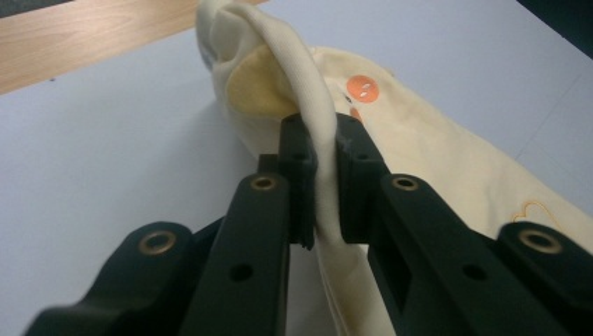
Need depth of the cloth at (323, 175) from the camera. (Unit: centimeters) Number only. 10.1
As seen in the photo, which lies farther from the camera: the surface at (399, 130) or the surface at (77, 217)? surface at (399, 130)
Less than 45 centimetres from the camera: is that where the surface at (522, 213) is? yes
